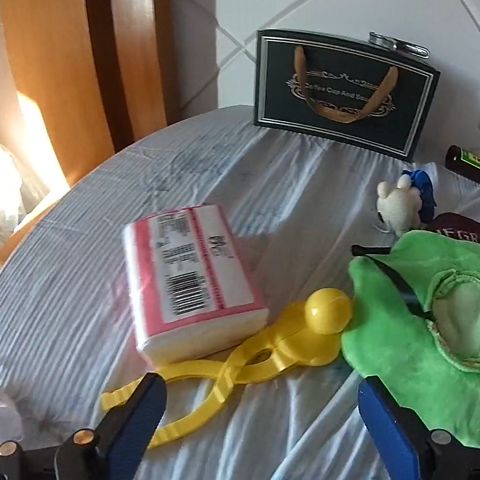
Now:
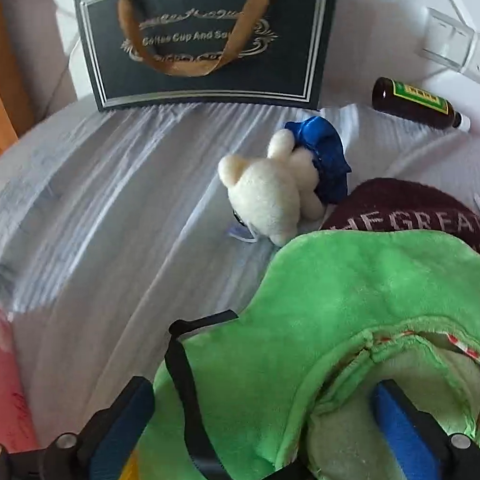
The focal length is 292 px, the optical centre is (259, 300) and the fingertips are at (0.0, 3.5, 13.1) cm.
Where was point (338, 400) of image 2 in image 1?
[443, 293]
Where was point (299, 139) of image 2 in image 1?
[413, 181]
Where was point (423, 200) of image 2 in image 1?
[475, 228]
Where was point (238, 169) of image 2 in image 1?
[388, 190]
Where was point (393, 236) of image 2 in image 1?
[459, 241]
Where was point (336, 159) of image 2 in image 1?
[430, 197]
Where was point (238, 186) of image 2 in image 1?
[387, 199]
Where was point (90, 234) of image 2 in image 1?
[289, 205]
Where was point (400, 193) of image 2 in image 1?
[463, 222]
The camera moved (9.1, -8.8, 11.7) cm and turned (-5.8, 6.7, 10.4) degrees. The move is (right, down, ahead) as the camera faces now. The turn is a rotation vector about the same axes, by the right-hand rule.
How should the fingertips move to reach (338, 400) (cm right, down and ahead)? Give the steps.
Same point in image 1: (443, 293)
Lens distortion: too large to triangulate
Estimated depth ≈ 9.5 cm
Right of the camera ≈ 2.8 cm
Down from the camera ≈ 3.5 cm
From the fingertips = (right, down, depth) - fingertips = (2.8, 3.5, 9.5) - (0.0, 3.5, 13.1) = (2.8, 0.0, -3.6) cm
Would closing now pinch that exact spot? maybe
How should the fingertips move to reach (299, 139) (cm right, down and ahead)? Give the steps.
Same point in image 1: (413, 181)
Lens distortion: too large to triangulate
Estimated depth ≈ 17.5 cm
Right of the camera ≈ 2.8 cm
Down from the camera ≈ -10.9 cm
From the fingertips = (right, down, depth) - fingertips = (2.8, -10.9, 17.5) - (0.0, 3.5, 13.1) = (2.8, -14.4, 4.4) cm
Would closing now pinch that exact spot? no
